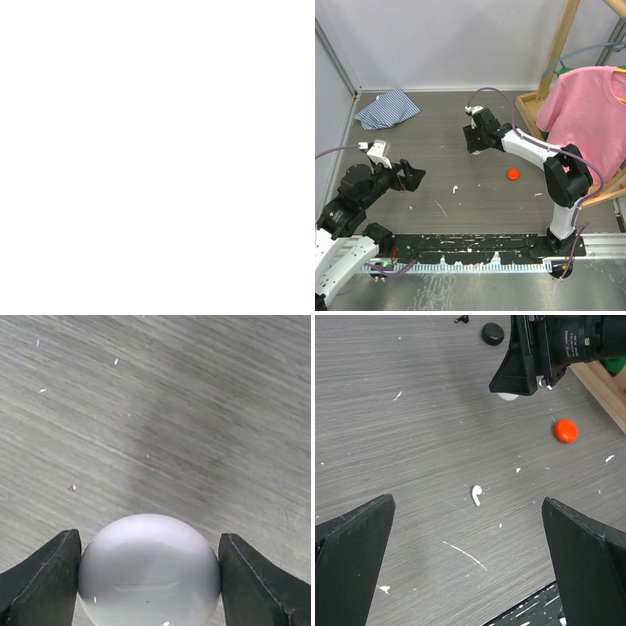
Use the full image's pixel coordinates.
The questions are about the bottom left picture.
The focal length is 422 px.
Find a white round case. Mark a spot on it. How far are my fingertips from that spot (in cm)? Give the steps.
Where the fingertips would meet: at (149, 542), depth ≈ 14.9 cm
White round case: at (149, 577), depth ≈ 13.4 cm
Ahead = object depth - fingertip depth = 13.4 - 14.9 = -1.5 cm
Right of the fingertips ≈ 0.0 cm
Down from the fingertips ≈ 0.9 cm
Distance = √(ahead² + right² + down²) = √((-1.5)² + 0.0² + 0.9²) = 1.7 cm
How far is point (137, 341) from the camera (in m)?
0.211
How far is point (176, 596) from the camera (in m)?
0.135
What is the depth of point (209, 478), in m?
0.219
